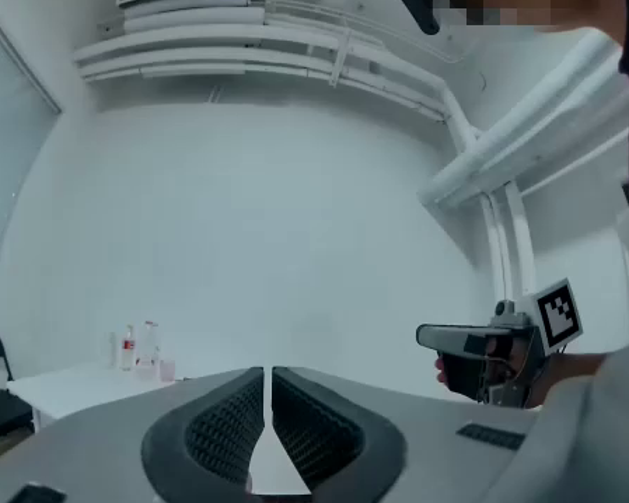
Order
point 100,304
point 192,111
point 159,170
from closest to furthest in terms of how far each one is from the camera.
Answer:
point 100,304, point 159,170, point 192,111

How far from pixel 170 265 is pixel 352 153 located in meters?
1.448

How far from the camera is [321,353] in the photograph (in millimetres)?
1061

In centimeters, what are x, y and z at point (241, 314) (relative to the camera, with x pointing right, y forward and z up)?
(-36.6, 100.4, -32.6)

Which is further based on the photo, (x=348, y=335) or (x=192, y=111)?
(x=192, y=111)

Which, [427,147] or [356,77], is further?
[427,147]

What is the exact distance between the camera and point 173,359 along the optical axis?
2.737ft

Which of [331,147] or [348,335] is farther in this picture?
[331,147]

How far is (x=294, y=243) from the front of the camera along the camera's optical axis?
119.8cm

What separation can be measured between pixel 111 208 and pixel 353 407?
1589mm

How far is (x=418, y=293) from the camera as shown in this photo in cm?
133.2

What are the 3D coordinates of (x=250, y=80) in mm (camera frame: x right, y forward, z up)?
(-499, 1559, 1553)

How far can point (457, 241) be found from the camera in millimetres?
1573

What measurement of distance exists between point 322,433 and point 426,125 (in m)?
2.592

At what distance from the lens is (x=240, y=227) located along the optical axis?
1.138m

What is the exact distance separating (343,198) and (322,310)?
723 millimetres

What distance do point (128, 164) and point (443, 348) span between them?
1.794 metres

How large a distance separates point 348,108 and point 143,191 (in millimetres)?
1758

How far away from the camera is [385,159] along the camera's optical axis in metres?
1.610

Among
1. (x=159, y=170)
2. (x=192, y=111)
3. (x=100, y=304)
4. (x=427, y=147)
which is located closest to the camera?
(x=100, y=304)

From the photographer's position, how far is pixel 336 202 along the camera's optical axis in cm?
135.9

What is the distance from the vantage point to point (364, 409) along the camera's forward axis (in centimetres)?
6.5

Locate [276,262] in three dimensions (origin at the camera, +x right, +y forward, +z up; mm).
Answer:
(-204, 1136, -61)
